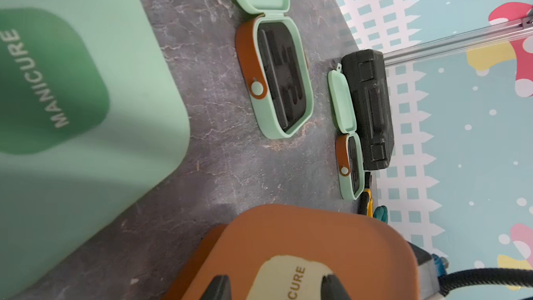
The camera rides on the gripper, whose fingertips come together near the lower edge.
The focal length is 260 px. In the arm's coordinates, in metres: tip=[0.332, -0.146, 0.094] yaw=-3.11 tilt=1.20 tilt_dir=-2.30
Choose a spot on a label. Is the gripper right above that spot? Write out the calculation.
Label: at (8, 63)
Going straight down, the gripper lands at: (136, 271)
Offset right in the image ≈ -0.070 m
Offset up in the image ≈ 0.066 m
Image right, in the arm's axes = (cos(yaw), sin(yaw)) = (cos(-3.11), sin(-3.11)) = (-1.000, -0.032)
Image up, in the arm's axes = (-sin(yaw), cos(yaw)) = (0.032, -1.000)
Move = offset right × image right + offset up × image up = -0.070 × (-1.000, -0.032) + 0.066 × (0.032, -1.000) = (0.072, -0.064) m
Goal = tip + move = (0.332, -0.146) + (0.072, -0.064) = (0.404, -0.210) m
Distance to move = √(0.072² + (-0.064)²) = 0.096 m
Lined up (within 0.02 m)? 0.096 ≥ 0.02, so no
